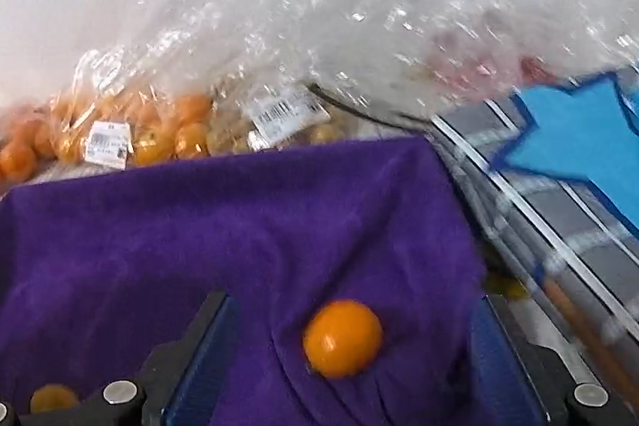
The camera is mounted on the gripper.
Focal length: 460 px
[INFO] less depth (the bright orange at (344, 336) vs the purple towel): the bright orange
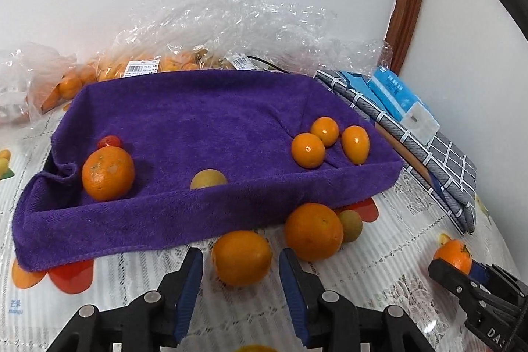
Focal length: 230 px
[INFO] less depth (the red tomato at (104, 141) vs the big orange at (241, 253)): the big orange
